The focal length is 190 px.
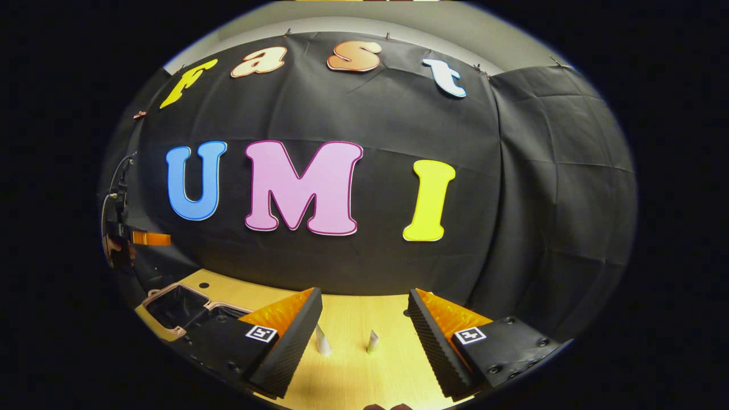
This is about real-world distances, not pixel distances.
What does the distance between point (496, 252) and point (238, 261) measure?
1.07m

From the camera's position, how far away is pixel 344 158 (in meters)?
0.50

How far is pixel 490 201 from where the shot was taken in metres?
0.63

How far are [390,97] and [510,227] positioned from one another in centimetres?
74.3

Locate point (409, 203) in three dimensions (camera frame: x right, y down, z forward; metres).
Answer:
(0.137, -0.023, 0.563)

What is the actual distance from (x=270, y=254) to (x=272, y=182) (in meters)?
0.27

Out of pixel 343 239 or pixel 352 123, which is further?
pixel 343 239

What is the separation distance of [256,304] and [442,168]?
869mm

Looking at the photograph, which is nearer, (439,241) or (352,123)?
(352,123)

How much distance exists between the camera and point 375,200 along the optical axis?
0.54m

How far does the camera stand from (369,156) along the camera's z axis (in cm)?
51.3

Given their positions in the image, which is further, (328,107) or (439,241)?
(439,241)

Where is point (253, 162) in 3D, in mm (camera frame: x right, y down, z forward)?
(-336, -161, 448)

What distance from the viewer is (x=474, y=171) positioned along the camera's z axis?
587mm

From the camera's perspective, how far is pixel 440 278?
660 mm

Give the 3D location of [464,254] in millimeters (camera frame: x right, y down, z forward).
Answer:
(408, 211, 652)

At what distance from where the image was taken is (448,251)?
0.63 meters

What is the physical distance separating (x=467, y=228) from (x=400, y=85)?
25.69 inches

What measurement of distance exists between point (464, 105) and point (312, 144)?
0.62 meters

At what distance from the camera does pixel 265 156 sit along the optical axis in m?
0.45

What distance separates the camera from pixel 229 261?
1.741 ft
